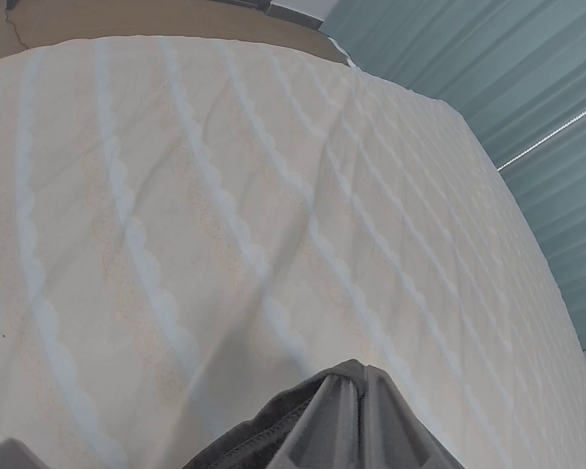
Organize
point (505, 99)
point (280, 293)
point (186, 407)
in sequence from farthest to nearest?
1. point (505, 99)
2. point (280, 293)
3. point (186, 407)

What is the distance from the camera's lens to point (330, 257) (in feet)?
0.774

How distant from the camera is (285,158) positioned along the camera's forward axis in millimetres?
271

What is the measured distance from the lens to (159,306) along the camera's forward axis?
162mm

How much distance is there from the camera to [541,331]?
404 mm

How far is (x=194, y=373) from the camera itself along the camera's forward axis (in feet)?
0.493

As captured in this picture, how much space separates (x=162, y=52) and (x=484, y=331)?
576 mm

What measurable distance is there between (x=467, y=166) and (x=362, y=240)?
1.788 feet

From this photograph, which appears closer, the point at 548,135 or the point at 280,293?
the point at 280,293

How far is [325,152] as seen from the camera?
301mm

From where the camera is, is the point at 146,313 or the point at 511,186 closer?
the point at 146,313

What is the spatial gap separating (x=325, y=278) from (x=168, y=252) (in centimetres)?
13.1

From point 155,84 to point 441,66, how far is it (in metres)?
1.558

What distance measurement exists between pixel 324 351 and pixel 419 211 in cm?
26.1

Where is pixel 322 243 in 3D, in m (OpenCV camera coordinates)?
(0.028, 0.009, 0.240)

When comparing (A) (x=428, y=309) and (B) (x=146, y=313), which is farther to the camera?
(A) (x=428, y=309)

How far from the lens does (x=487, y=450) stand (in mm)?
194

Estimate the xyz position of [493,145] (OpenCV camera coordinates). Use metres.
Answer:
(1.035, -0.496, 1.011)

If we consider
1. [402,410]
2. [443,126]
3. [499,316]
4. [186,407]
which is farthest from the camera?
[443,126]

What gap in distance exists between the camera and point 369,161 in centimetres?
34.2

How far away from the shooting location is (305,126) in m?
0.313

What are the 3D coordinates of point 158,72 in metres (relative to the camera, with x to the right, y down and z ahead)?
(-0.154, -0.172, 0.240)

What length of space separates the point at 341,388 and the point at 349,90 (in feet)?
1.554
